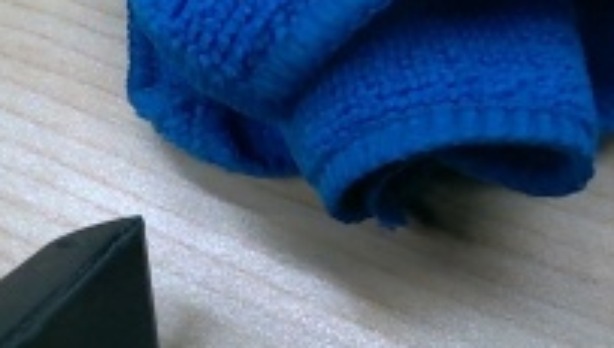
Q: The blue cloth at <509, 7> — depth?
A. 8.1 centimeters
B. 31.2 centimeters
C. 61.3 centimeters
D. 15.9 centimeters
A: A
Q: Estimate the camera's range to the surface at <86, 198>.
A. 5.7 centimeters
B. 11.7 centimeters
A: B
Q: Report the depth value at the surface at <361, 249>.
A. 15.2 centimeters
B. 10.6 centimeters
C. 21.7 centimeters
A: B
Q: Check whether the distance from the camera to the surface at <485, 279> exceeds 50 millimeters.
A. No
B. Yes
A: B
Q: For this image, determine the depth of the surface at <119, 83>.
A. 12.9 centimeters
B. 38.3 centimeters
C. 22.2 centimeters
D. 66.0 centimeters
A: A
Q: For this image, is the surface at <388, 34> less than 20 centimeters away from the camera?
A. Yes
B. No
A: A
